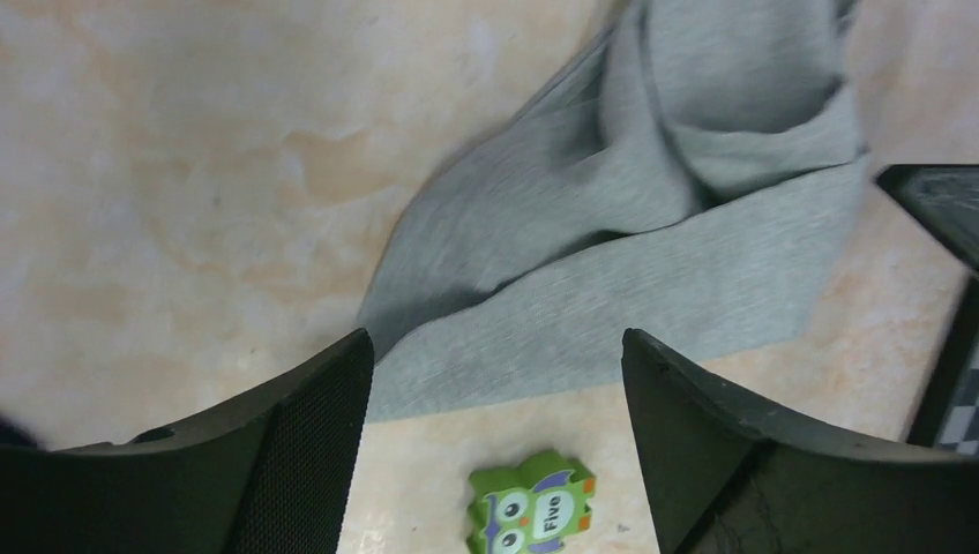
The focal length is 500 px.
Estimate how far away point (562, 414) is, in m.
0.28
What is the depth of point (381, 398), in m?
0.23
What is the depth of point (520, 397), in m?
0.26
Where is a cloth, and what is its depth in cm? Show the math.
Location: (650, 210)
Opposite edges: (395, 230), (865, 150)
Apparent size = sqrt((865 - 395)**2 + (230 - 150)**2) = 477 px
Physical size ~ 21.9 cm
Depth = focal length * physical size / apparent size = 500 * 21.9 / 477 = 23.0 cm
